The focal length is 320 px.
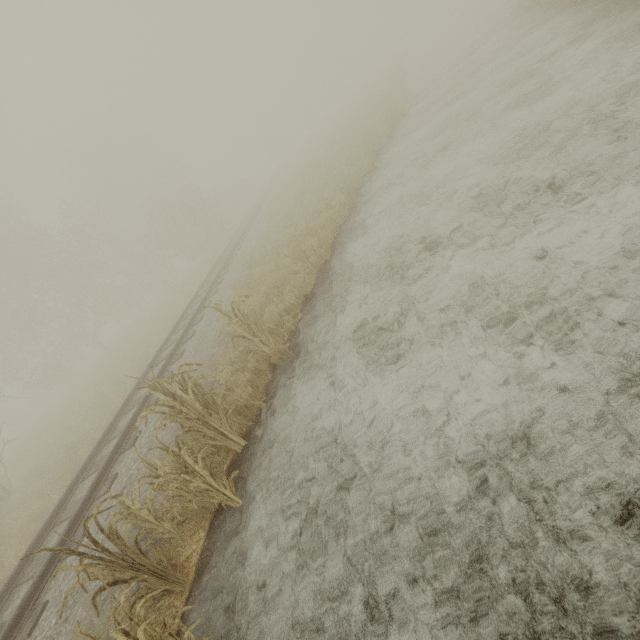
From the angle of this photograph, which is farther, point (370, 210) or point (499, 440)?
point (370, 210)

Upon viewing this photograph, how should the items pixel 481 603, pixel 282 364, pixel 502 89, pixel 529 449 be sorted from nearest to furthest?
pixel 481 603
pixel 529 449
pixel 282 364
pixel 502 89

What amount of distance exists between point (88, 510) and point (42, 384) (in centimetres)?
2756

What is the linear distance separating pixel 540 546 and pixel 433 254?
14.9 ft

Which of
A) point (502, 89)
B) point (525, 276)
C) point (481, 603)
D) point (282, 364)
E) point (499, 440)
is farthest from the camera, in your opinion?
point (502, 89)

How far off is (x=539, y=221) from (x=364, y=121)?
801 inches

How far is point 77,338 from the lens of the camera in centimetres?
2911

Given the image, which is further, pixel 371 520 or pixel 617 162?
pixel 617 162

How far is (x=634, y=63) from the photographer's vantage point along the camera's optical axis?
5617 millimetres

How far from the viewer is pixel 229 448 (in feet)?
18.5

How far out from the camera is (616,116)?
501 cm

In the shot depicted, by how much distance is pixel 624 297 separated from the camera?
312 centimetres

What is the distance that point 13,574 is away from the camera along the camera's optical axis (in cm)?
587

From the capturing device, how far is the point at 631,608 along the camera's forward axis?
1.89m

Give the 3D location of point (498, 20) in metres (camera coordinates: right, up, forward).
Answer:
(9.25, 15.52, 16.58)

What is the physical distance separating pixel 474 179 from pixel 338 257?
3.56m

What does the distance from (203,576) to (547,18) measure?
1765 cm

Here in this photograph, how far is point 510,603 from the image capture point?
7.30 feet

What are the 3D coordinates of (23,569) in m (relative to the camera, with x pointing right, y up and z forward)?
(-5.57, -4.69, 6.02)

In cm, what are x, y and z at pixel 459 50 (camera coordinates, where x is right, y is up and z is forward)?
(808, 1561, 1853)

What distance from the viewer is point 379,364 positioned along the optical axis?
4.77 meters
